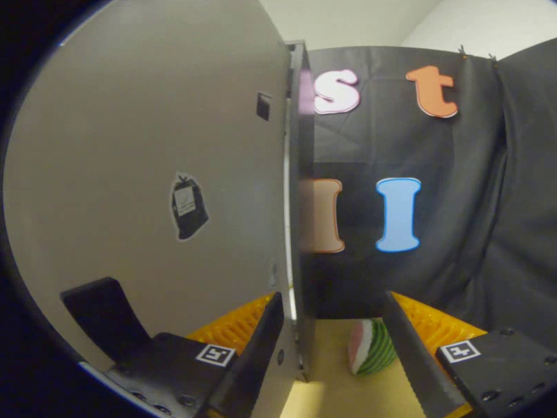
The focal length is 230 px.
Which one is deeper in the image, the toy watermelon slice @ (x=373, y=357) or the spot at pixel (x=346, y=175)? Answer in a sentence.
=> For the spot at pixel (x=346, y=175) versus the toy watermelon slice @ (x=373, y=357), the deeper object is the spot at pixel (x=346, y=175).
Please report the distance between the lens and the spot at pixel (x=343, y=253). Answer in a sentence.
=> The spot at pixel (x=343, y=253) lies at roughly 33.0 inches from the camera.
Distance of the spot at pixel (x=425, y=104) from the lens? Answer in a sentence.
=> The distance between the lens and the spot at pixel (x=425, y=104) is 24.7 inches.
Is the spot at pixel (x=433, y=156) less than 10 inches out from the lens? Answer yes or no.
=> No.
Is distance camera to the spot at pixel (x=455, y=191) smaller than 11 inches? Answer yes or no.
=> No.
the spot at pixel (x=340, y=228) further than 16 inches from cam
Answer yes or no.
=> Yes.
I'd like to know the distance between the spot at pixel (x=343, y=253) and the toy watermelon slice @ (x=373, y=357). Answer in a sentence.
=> distance from the spot at pixel (x=343, y=253) to the toy watermelon slice @ (x=373, y=357) is roughly 18.4 inches
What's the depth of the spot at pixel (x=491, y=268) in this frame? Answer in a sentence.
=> In camera coordinates, the spot at pixel (x=491, y=268) has a depth of 22.5 inches.
